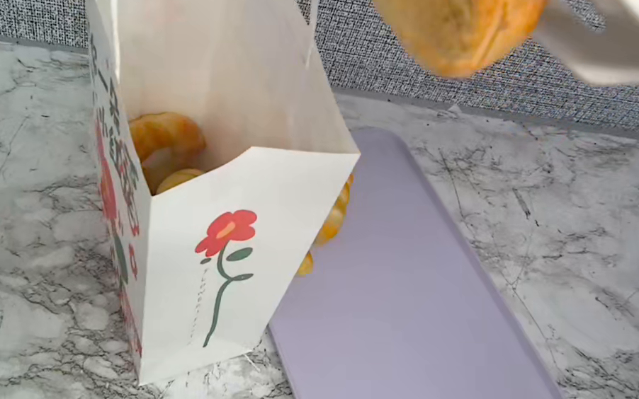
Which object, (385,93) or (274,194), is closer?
(274,194)

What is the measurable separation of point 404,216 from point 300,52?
33.9 centimetres

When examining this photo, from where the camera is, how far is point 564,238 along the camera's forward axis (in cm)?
67.6

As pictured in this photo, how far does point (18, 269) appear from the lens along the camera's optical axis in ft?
1.324

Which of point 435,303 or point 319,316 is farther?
point 435,303

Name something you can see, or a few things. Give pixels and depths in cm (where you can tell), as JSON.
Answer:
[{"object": "golden ring pastry", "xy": [166, 135]}, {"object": "tall white flowered paper bag", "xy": [236, 305], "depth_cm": 34.9}, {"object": "lilac tray", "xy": [412, 363], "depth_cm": 49.5}]

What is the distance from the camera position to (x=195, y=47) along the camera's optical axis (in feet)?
1.303

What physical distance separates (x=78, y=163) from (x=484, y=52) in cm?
46.9

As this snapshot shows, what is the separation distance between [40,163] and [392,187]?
1.358ft

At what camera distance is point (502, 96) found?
0.801 meters

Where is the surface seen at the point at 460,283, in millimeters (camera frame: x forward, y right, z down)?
(570, 150, 88)

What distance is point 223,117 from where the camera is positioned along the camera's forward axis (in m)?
0.421

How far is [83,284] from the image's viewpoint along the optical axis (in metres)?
0.419

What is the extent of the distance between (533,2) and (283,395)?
1.262 ft

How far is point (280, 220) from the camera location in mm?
273

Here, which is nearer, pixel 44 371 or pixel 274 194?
pixel 274 194

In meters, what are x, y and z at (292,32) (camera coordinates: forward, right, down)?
(0.300, -0.018, -0.096)

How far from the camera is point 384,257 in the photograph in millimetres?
555
